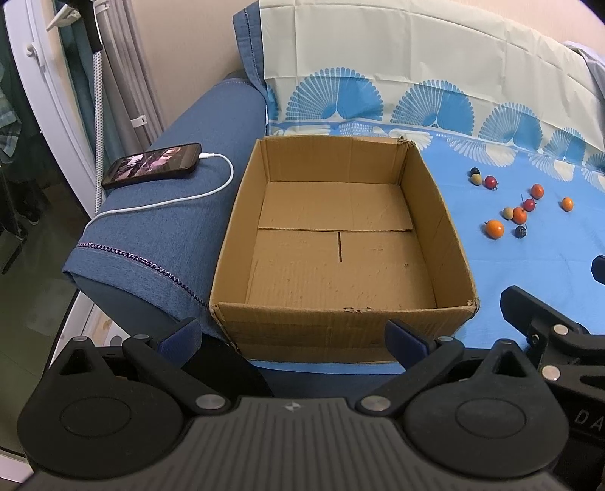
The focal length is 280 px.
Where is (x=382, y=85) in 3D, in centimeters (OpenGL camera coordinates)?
(23.8, 45.5, -64.2)

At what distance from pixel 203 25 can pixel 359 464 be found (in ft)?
3.540

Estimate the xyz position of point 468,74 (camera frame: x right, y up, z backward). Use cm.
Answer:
(49.9, 51.2, -57.1)

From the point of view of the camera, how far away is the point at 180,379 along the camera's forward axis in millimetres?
68

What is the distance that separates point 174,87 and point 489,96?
1093mm

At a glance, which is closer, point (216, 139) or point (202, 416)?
point (202, 416)

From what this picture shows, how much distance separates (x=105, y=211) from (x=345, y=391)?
40.4 cm

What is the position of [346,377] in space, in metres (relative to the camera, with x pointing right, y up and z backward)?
(0.069, -0.166, -0.341)

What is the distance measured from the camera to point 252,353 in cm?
34.1

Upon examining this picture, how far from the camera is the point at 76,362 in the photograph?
0.070 m

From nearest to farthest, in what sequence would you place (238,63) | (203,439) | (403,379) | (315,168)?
1. (203,439)
2. (403,379)
3. (315,168)
4. (238,63)

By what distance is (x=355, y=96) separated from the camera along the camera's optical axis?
675 mm

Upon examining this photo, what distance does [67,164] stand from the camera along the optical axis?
0.755 m

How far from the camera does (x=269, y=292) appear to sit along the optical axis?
1.286 feet

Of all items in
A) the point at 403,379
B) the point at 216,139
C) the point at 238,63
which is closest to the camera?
the point at 403,379

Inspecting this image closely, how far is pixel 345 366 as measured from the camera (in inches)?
13.63

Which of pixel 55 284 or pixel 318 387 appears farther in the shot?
pixel 55 284

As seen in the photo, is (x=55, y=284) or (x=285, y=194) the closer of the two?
(x=285, y=194)

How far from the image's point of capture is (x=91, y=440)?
0.037m

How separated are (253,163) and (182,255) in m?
0.204

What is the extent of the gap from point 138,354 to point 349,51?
79.1 cm

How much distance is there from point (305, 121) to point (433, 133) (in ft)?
1.234

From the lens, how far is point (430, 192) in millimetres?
385
